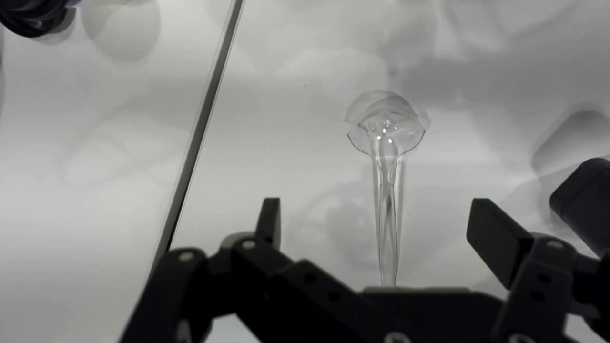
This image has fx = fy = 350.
Input: What's the extra depth of the point at <7, 120> beyond the point at <557, 180>? Round it.
Output: Approximately 9cm.
Input: which one is more distant the point at <348, 322> or the point at <337, 81>
Output: The point at <337, 81>.
Input: Does the point at <309, 248> fall at a range of less than 76cm from the camera?
Output: Yes.
Input: Estimate depth: the point at <575, 317>. Round it.
Output: Approximately 34cm.
